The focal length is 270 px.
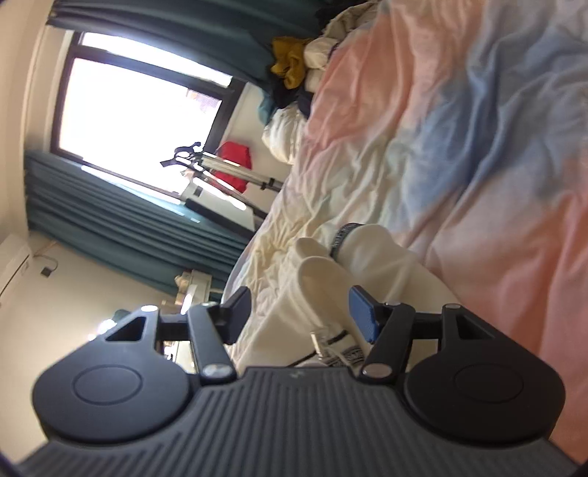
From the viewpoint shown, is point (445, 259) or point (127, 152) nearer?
point (445, 259)

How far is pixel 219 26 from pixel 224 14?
3.62 inches

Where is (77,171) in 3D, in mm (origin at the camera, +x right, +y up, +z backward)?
(-1603, 412, -1472)

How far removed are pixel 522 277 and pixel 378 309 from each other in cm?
13.6

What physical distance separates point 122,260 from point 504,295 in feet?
7.83

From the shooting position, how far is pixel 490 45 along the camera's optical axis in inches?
7.89

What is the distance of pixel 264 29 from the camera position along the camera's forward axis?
1.21 meters

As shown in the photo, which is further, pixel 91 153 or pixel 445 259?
pixel 91 153

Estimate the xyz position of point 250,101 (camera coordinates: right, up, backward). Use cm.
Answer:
(-29.4, 76.2, -151.1)

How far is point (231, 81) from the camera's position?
1.52m

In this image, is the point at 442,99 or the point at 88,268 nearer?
the point at 442,99

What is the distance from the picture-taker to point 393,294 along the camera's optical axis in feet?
0.63

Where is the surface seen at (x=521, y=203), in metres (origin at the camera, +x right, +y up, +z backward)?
(0.170, 0.018, -0.158)

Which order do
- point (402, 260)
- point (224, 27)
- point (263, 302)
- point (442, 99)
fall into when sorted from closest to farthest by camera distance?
point (402, 260), point (442, 99), point (263, 302), point (224, 27)

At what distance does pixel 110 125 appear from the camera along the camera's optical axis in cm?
157.2

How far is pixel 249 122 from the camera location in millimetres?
1570

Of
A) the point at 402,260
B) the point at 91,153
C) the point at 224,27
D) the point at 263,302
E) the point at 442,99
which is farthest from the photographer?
the point at 91,153

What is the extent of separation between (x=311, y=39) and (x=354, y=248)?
1.18 metres

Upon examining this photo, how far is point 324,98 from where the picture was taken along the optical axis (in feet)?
1.63

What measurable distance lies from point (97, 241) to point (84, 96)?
118.1 cm

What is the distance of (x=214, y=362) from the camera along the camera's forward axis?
60 mm

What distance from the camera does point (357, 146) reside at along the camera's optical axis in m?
0.42

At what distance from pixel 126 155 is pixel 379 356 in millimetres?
2186
